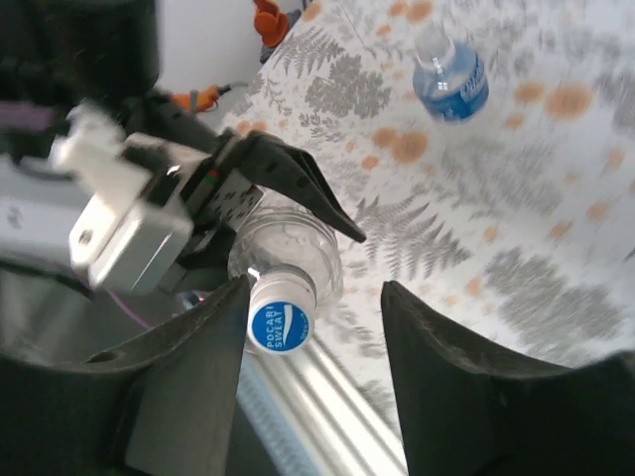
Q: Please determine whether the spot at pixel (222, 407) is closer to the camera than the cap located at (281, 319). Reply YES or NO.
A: YES
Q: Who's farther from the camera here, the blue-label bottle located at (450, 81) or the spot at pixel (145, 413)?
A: Given the blue-label bottle located at (450, 81) and the spot at pixel (145, 413), the farther one from the lens is the blue-label bottle located at (450, 81).
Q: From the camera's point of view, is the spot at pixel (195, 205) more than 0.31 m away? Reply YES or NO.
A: NO
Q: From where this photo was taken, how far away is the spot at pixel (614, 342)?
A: Relative to the camera, the spot at pixel (614, 342) sits at a depth of 0.326 m.
